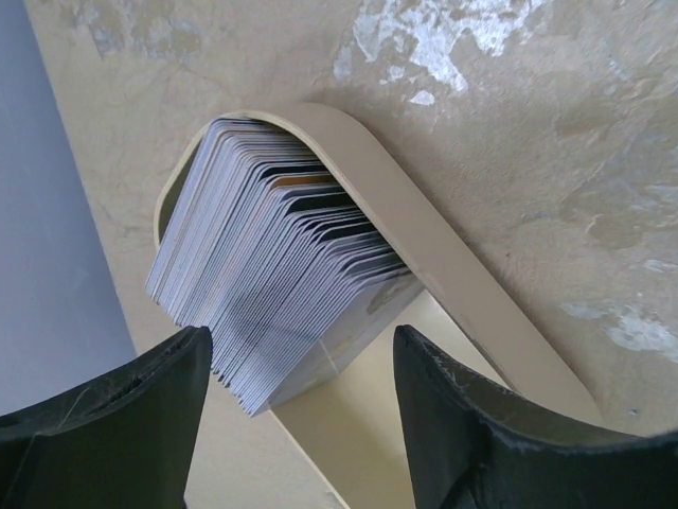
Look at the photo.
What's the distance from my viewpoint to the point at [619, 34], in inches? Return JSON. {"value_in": 4.9}
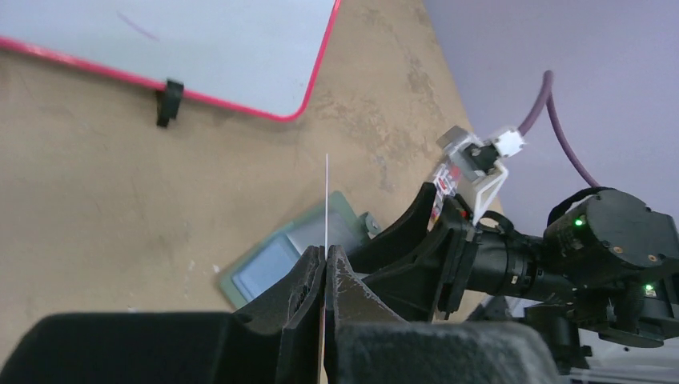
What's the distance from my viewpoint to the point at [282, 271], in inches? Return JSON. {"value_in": 13.3}
